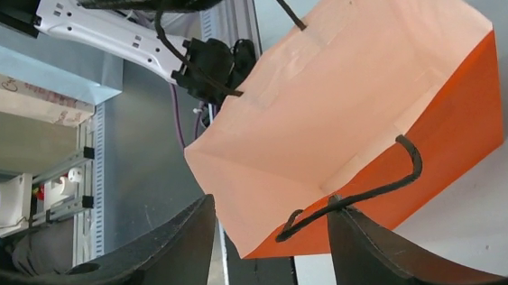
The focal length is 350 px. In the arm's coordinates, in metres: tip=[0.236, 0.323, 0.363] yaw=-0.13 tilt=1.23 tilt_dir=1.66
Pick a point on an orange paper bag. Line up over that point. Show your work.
Orange paper bag: pixel (392, 59)
Where the gripper would land: (417, 241)
Gap right in the image ≈ 0.024 m, after correcting for the viewing angle (in raw pixels, the point is left of the landing spot)
Gap up in the image ≈ 0.155 m
Image right, in the arm's axes = (cos(yaw), sin(yaw)) = (cos(-0.13), sin(-0.13)) = (0.992, -0.130)
Image up, in the arm's axes = (-sin(yaw), cos(yaw)) = (0.130, 0.992)
Move = gap right · image right + gap up · image up = 0.024 · (0.992, -0.130) + 0.155 · (0.130, 0.992) = (0.044, 0.151) m
Goal = tip + move = (0.236, 0.323) + (0.044, 0.151) = (0.280, 0.474) m
Distance to move = √(0.044² + 0.151²) = 0.157 m
Lined up before the move (within 0.02 m)? 0.157 ≥ 0.02, so no
